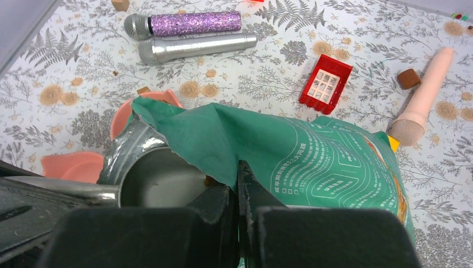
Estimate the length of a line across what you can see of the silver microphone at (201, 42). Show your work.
Physical size ≈ 22.9 cm
Opposite edges: (139, 54), (253, 34)
Size in pixels = √((253 − 139)² + (54 − 34)²) = 116 px
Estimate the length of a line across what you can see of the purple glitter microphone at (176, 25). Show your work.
Physical size ≈ 23.5 cm
Opposite edges: (124, 27), (240, 24)
Size in pixels = √((240 − 124)² + (27 − 24)²) = 116 px
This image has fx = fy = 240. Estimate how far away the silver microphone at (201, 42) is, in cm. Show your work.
Depth = focal length × physical size ÷ size in pixels = 240 × 22.9 ÷ 116 = 47.4 cm
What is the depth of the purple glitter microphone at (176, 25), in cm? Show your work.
Depth = focal length × physical size ÷ size in pixels = 240 × 23.5 ÷ 116 = 48.6 cm
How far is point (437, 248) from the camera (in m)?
0.383
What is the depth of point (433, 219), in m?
0.396
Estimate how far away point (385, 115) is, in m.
0.455
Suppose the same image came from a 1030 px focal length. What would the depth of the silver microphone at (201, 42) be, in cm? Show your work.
Depth = focal length × physical size ÷ size in pixels = 1030 × 22.9 ÷ 116 = 203.3 cm
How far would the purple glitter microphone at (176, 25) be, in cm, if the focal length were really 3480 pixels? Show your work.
Depth = focal length × physical size ÷ size in pixels = 3480 × 23.5 ÷ 116 = 705.0 cm
